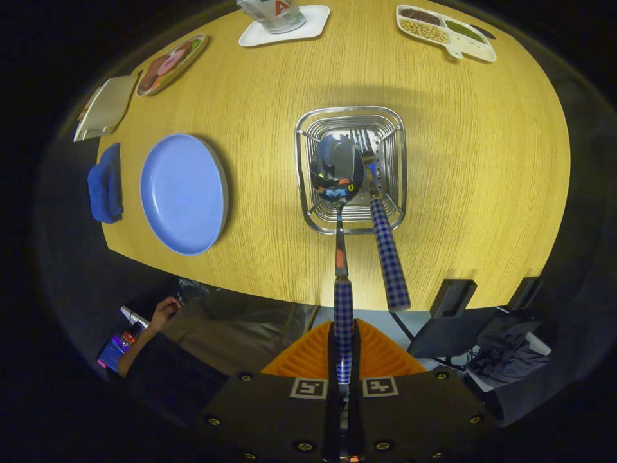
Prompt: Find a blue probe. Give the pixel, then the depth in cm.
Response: I don't see any blue probe in this image.

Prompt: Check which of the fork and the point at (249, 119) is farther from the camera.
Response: The point at (249, 119) lies farther out.

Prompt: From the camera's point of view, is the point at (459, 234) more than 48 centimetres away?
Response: no

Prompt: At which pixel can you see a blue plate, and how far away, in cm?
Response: (184, 193), 29.5 centimetres

